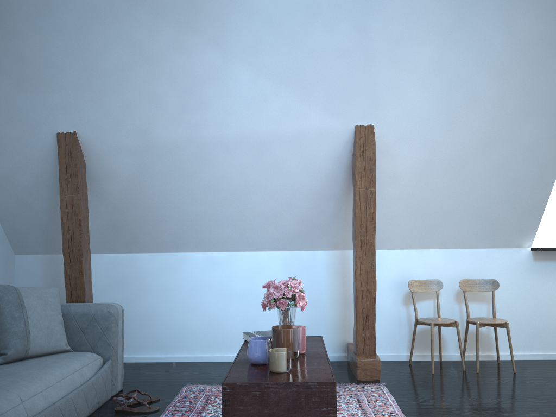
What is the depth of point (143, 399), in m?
3.06
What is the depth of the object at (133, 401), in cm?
294.3
